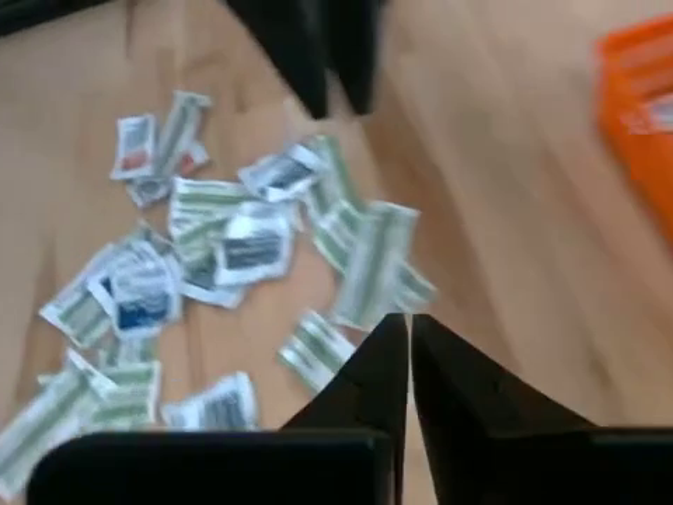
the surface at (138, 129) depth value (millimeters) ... 364
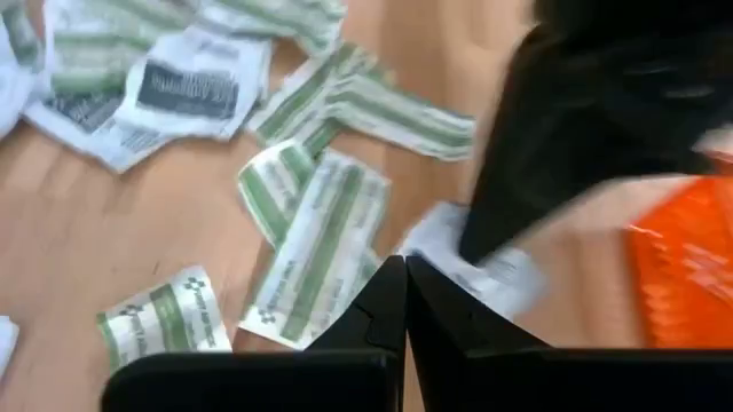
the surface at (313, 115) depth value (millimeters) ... 176
